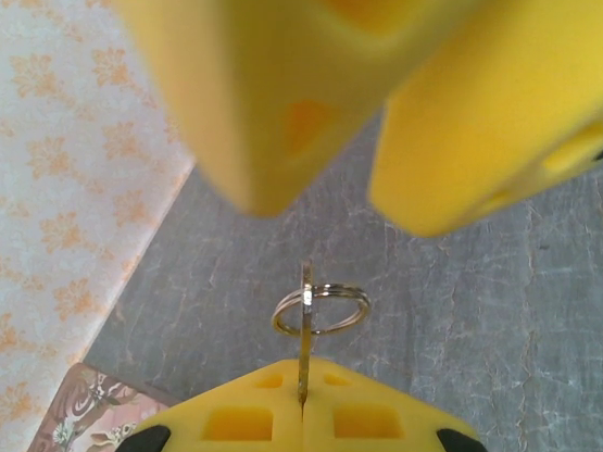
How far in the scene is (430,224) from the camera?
0.238 ft

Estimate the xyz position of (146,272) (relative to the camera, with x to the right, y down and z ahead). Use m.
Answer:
(-0.208, 0.062, 0.571)

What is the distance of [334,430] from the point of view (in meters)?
0.065

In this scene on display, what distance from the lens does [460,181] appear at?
0.066 m

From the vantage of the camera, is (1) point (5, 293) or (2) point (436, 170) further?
(1) point (5, 293)

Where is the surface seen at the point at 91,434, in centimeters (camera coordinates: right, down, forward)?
(-17.7, 17.5, 35.7)

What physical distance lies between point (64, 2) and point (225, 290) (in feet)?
1.301

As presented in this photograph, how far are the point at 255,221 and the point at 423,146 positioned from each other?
0.445 metres

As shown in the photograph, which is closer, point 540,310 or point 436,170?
point 436,170

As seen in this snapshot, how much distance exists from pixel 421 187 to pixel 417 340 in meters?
0.296

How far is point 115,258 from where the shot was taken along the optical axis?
23.60 inches

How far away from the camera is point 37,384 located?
0.545m

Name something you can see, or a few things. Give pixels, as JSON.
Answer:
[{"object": "key", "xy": [304, 324]}]

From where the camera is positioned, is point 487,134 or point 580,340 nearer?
point 487,134

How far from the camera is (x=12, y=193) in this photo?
49.3cm

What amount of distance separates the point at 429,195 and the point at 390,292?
314mm

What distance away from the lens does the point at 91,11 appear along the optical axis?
52.8 centimetres

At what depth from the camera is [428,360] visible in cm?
32.9
